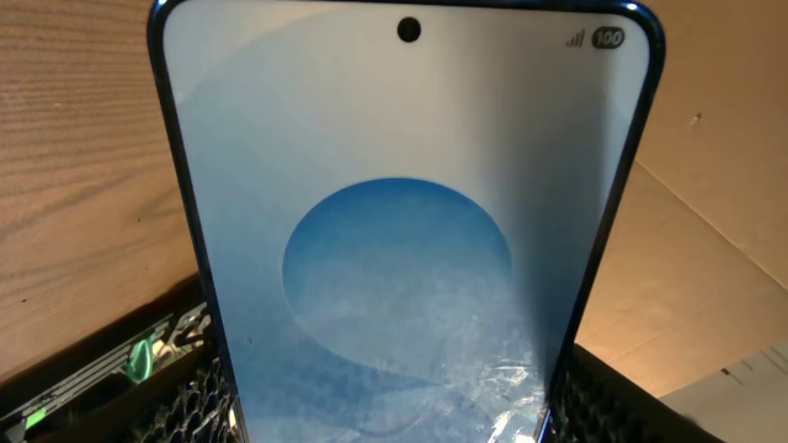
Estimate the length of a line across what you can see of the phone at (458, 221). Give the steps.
Physical size ~ 7.6 cm
Endpoints: (190, 221), (611, 221)
Size in the image = 611 - 190 = 421 px
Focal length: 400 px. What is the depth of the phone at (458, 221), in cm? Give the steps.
Depth = focal length * physical size / size in the image = 400 * 7.6 / 421 = 7.2 cm
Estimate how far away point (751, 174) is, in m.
0.69
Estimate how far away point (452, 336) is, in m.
0.08
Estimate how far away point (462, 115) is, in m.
0.07
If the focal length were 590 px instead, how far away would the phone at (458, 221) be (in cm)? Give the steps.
Depth = focal length * physical size / size in the image = 590 * 7.6 / 421 = 10.7 cm
